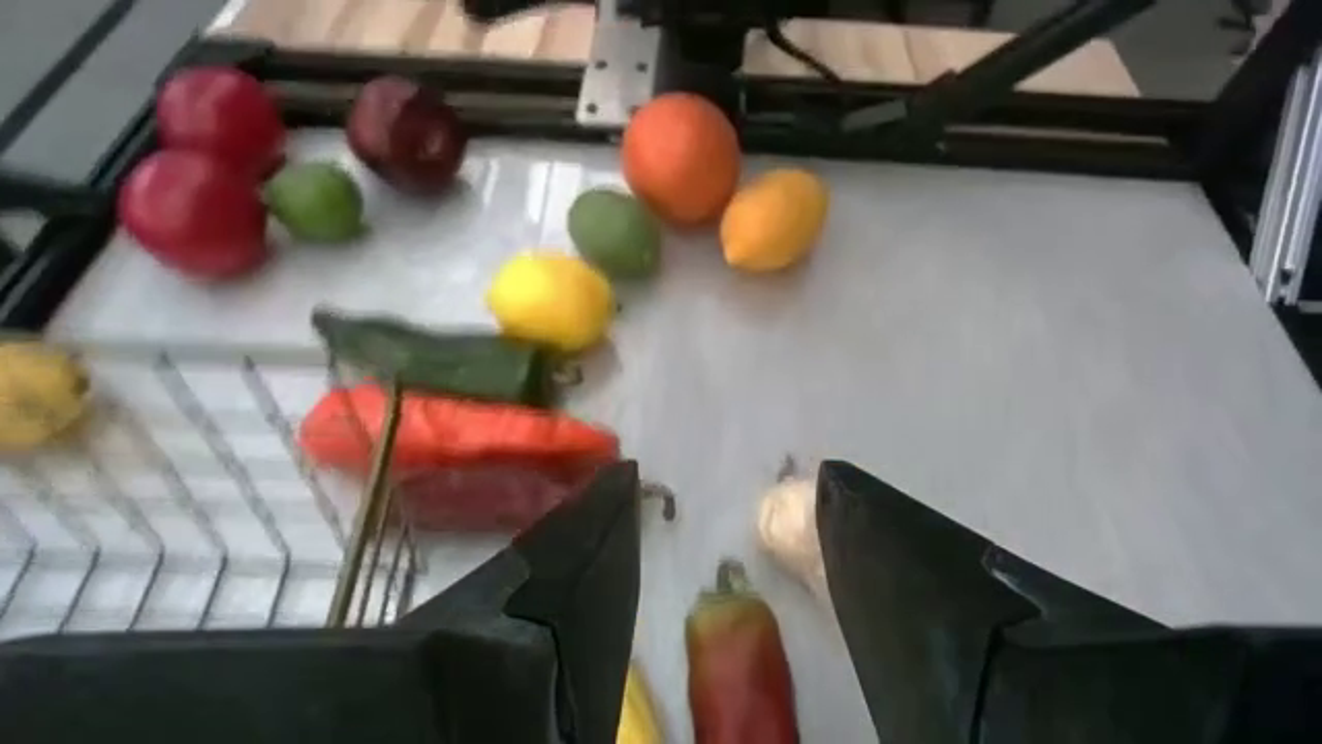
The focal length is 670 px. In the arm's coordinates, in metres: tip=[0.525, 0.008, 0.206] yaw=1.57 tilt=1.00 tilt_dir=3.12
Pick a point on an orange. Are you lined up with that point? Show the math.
Orange: pixel (684, 156)
Spot straight below the gripper: (673, 727)
Gap right in the image ≈ 0.004 m
Gap up in the image ≈ 0.290 m
Image right, in the arm's axes = (cos(yaw), sin(yaw)) = (cos(1.57), sin(1.57)) = (0.001, 1.000)
Image up, in the arm's axes = (-sin(yaw), cos(yaw)) = (-1.000, 0.001)
Move = gap right × image right + gap up × image up = 0.004 × (0.001, 1.000) + 0.290 × (-1.000, 0.001) = (-0.290, 0.004) m
Goal = tip + move = (0.525, 0.008) + (-0.290, 0.004) = (0.235, 0.012) m
Distance to move = √((-0.290)² + 0.004²) = 0.290 m
Lined up (within 0.02 m)? 0.290 ≥ 0.02, so no
